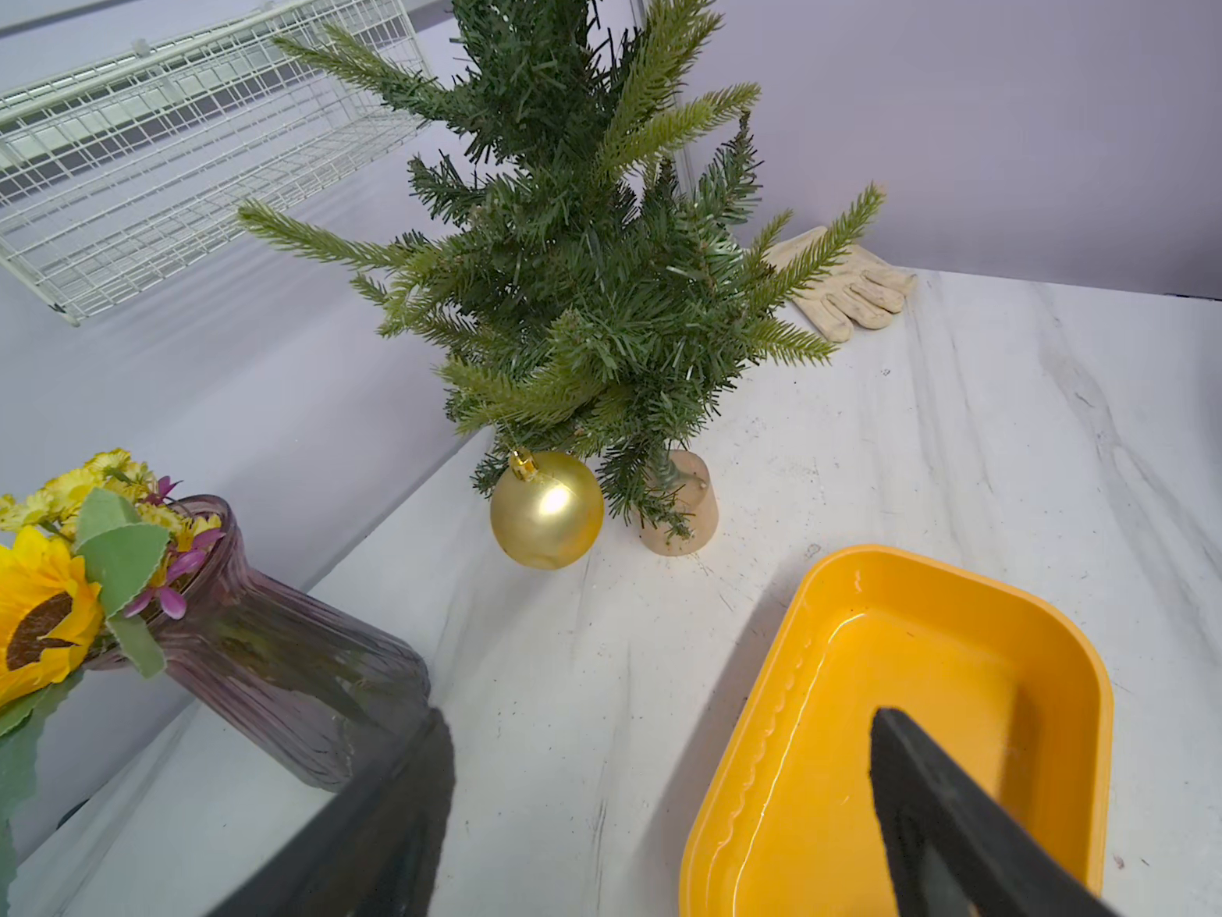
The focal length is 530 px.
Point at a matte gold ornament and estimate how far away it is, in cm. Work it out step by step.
Position in the image: (547, 492)
Endpoints: (491, 507), (603, 513)
Size in the image = sqrt((603 - 491)^2 + (513 - 507)^2) = 112 px
Physical size: about 5.5 cm
Depth = focal length * physical size / size in the image = 530 * 5.5 / 112 = 26.0 cm
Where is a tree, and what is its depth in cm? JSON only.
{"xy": [552, 271], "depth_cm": 28.5}
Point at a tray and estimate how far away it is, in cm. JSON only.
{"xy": [906, 632], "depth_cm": 37.2}
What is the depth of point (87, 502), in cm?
23.0
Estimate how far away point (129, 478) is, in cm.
29.2
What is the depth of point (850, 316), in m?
0.629
